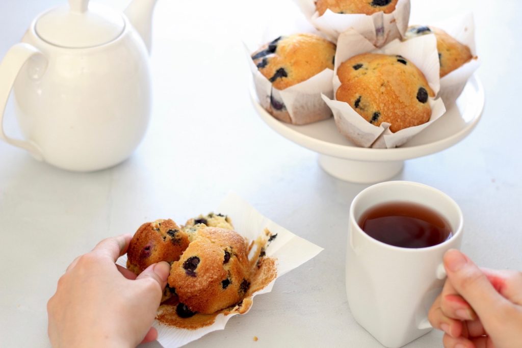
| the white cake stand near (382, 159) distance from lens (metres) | 0.773 |
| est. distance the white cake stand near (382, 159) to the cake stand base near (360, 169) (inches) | 2.7 |
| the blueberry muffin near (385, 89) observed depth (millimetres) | 763 |
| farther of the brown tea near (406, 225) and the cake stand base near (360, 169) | cake stand base |
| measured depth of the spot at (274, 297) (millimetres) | 734 |
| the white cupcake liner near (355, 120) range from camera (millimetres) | 756 |
